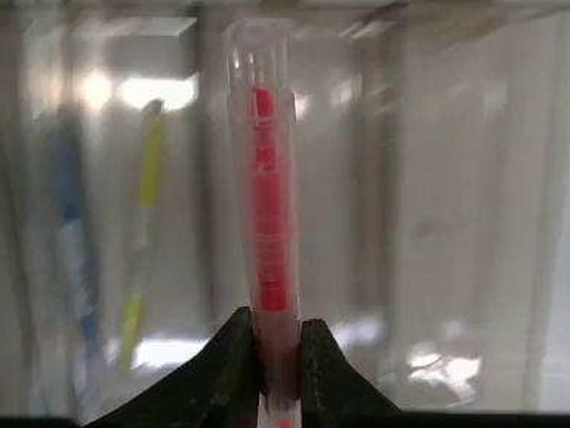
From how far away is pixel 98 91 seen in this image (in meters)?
0.28

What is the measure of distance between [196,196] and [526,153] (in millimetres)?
179

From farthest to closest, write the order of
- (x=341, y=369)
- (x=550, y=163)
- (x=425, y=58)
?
(x=550, y=163) → (x=425, y=58) → (x=341, y=369)

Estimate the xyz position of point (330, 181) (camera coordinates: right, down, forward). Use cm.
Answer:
(2.4, -1.7, 30.5)

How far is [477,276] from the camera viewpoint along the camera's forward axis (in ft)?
1.08

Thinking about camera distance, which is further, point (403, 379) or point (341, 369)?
point (403, 379)

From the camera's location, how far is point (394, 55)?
0.967ft

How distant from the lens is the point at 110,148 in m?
0.29

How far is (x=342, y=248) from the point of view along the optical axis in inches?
12.36

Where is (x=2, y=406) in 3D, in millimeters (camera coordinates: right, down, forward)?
(-153, 104, 310)

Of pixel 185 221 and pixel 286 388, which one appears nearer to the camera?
pixel 286 388

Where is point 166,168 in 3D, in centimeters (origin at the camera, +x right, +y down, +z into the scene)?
(-5.8, -2.2, 29.2)

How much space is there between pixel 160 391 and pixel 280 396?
0.04 metres

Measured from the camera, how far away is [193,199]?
298mm

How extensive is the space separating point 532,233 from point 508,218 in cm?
1.8

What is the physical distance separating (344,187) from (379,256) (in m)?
0.04

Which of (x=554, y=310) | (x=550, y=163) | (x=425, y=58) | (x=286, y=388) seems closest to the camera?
(x=286, y=388)

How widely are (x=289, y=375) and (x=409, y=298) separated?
210 millimetres

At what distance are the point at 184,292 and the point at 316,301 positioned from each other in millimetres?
72

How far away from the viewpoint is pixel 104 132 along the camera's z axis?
0.935 feet

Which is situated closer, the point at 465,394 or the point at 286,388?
the point at 286,388

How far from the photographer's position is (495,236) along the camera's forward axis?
32.5 cm

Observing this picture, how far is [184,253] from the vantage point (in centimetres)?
30.3
